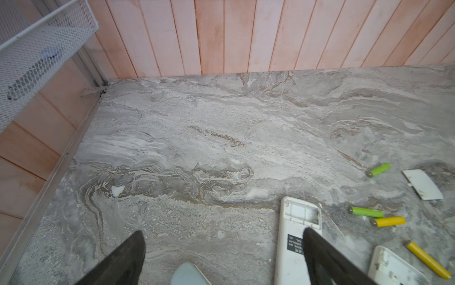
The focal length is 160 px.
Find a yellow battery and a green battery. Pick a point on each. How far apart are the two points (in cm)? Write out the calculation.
Yellow battery: pixel (384, 222), depth ≈ 22.6 cm
Green battery: pixel (356, 211), depth ≈ 23.3 cm
Offset across the image ≈ 3.7 cm
Depth offset = 23.3 - 22.6 = 0.7 cm
Distance = √(offset across the image² + depth offset²) = √(3.7² + 0.7²) = 3.8 cm
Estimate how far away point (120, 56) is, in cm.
42.2
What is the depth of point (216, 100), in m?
0.384
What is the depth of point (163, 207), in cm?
24.6
